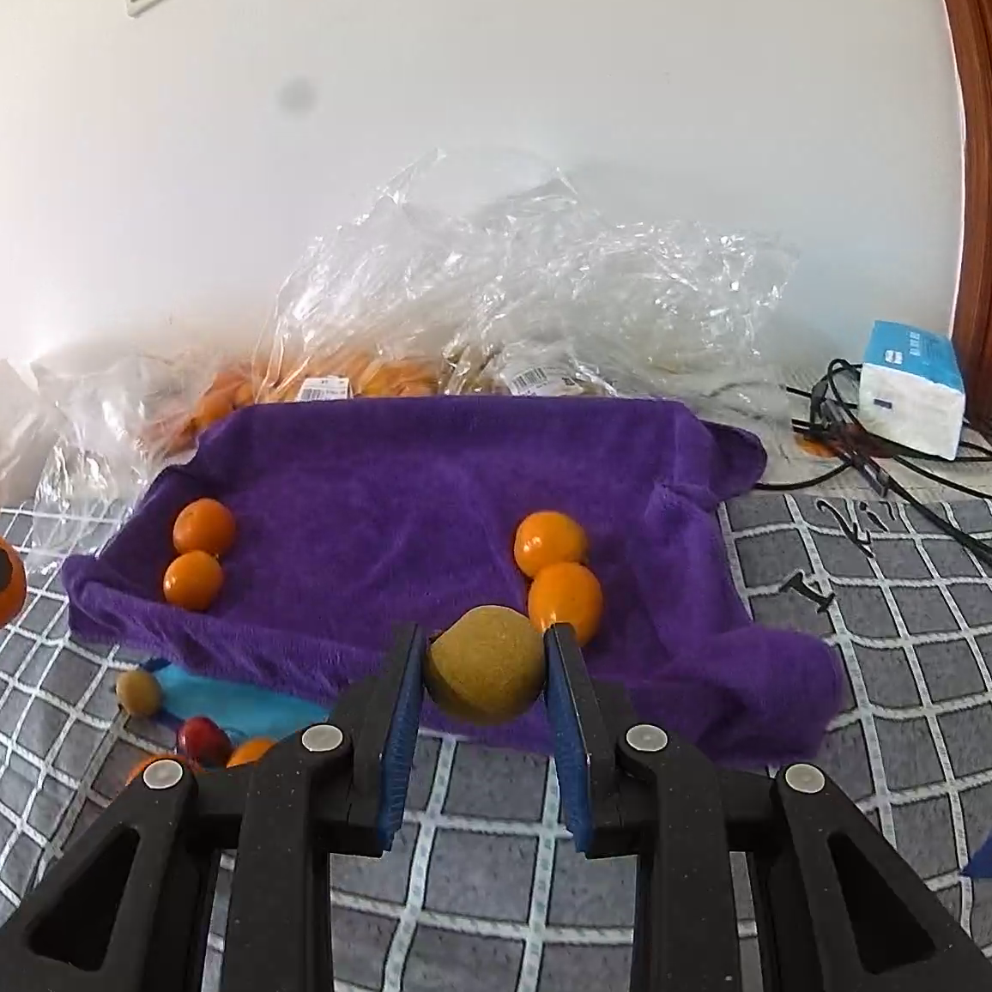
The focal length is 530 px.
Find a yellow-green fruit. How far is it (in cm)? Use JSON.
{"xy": [485, 672], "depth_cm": 10.4}
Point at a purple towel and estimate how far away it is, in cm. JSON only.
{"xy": [376, 513], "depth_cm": 31.2}
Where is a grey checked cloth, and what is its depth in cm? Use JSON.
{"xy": [480, 924], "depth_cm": 13.4}
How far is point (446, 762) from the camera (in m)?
0.188
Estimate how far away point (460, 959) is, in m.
0.124
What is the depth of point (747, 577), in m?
0.238
